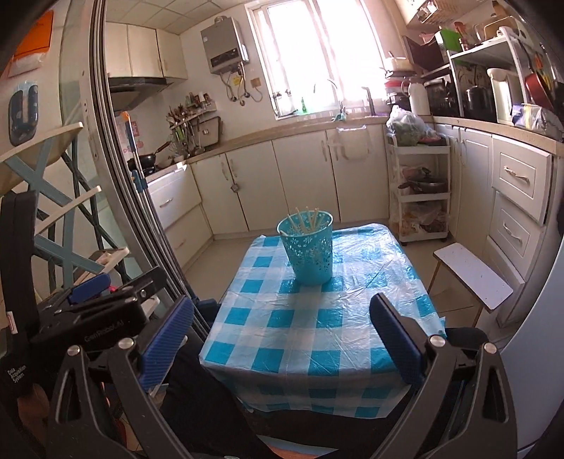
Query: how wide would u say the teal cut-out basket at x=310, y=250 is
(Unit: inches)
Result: 4.4 in
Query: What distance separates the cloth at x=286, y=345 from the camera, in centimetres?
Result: 39.7 cm
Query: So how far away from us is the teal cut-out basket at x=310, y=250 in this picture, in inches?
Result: 19.0 in
